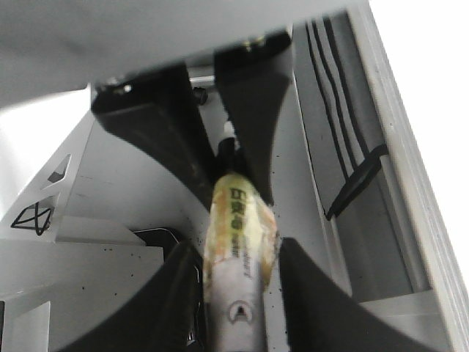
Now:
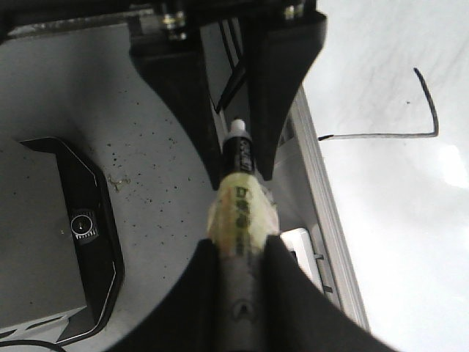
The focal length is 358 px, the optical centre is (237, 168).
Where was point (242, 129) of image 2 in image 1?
moved
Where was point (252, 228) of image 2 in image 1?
moved
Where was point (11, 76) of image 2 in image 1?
[139, 168]
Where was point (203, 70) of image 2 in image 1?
moved
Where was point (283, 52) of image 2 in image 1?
moved
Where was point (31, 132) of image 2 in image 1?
[148, 220]
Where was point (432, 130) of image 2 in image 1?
out of view
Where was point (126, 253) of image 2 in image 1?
out of view
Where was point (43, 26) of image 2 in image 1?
moved
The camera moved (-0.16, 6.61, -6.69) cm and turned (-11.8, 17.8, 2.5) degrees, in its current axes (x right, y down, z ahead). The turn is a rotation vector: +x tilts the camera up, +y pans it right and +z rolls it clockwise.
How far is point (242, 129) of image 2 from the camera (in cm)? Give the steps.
Match in image 1: it moved, so can't triangulate
Depth by eye: about 16.1 cm
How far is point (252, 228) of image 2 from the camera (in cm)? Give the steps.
Match in image 1: it moved, so can't triangulate
Depth by eye: about 11.1 cm
